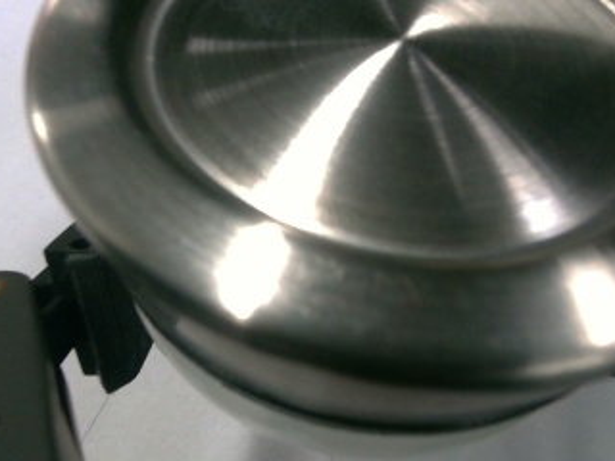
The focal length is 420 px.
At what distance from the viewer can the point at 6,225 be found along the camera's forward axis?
8.20 inches

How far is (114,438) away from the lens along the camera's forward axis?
16.2 cm

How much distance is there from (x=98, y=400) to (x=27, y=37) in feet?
0.814

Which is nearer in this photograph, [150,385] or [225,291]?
[225,291]

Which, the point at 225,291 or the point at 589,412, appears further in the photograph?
the point at 589,412

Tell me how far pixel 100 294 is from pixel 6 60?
0.286 meters

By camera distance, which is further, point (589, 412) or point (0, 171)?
point (0, 171)

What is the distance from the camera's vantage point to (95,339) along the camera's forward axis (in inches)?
2.59

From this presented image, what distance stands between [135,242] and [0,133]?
248mm

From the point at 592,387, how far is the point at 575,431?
0.85 inches

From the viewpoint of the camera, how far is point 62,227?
208 millimetres

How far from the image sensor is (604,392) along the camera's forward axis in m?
0.171

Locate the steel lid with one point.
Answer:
[377,193]

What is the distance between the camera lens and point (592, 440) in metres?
0.161

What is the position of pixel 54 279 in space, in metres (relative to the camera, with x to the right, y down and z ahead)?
(-0.038, 0.007, 0.065)

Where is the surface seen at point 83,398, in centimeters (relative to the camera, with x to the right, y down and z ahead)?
(-9.0, 6.7, 16.9)

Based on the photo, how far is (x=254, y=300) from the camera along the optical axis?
0.150 ft

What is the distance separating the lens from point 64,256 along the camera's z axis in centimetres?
6.3
